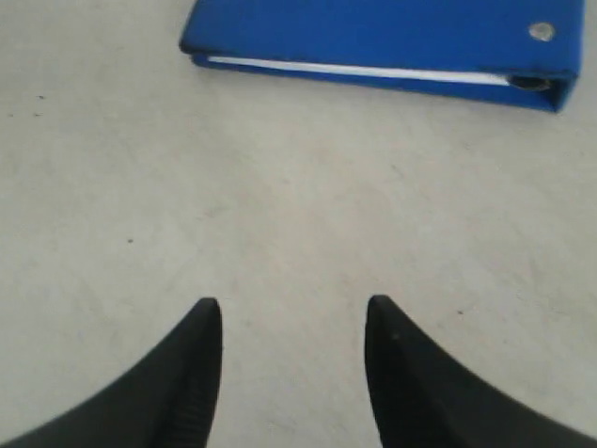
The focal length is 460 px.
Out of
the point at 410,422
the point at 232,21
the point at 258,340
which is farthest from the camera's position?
the point at 232,21

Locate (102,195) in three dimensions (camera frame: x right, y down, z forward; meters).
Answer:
(-0.078, -0.011, 0.184)

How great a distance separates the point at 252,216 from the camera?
17.2cm

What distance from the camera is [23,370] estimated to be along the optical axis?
162 mm

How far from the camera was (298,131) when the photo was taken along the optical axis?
184 mm

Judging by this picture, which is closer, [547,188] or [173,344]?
[173,344]

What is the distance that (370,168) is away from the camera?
0.568 ft

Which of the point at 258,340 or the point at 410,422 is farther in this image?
the point at 258,340

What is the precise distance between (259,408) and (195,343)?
0.064 metres

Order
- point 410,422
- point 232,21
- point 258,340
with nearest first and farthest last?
point 410,422 → point 258,340 → point 232,21

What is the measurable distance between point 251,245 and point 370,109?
72mm

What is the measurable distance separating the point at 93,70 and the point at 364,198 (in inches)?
5.46

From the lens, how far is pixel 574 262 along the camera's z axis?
152mm

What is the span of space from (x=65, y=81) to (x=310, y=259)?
0.467 ft

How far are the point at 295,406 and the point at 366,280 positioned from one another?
0.149ft

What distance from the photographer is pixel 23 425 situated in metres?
0.154

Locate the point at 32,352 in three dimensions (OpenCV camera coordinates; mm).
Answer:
(-92, 44, 164)

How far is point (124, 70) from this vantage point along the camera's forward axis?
0.208 meters

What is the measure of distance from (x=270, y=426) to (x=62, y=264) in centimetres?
9.7

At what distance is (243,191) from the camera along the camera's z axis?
17.6 centimetres

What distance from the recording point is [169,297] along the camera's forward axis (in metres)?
0.165

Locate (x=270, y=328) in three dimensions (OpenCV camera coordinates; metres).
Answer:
(-0.009, 0.034, 0.156)
